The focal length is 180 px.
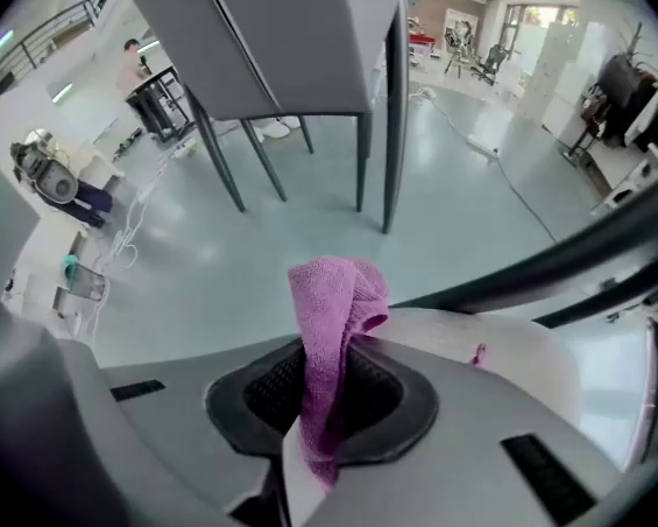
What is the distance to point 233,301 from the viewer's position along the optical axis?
23.90 inches

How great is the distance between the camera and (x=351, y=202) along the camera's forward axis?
699 mm

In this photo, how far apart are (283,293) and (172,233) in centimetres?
78.7

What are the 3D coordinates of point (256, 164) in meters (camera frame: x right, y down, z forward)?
(-0.416, -0.559, 0.870)

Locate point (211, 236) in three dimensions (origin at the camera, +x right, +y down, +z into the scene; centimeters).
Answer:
(-55.6, -12.1, 73.0)

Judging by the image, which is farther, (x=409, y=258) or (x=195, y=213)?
(x=195, y=213)

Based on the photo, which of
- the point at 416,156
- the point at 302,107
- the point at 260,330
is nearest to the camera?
the point at 302,107

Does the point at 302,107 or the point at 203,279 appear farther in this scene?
the point at 203,279

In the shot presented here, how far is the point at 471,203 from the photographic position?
0.635 m

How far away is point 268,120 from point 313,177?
61.7 cm

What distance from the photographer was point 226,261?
0.669 metres

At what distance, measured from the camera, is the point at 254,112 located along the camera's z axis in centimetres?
29.2

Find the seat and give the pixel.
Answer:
(517,353)

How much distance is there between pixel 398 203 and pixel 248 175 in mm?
794

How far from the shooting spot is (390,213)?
20.61 inches

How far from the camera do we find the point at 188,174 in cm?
99.0

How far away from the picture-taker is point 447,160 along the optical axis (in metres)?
0.739

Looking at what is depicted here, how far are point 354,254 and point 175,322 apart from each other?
0.803 meters

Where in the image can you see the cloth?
(331, 313)
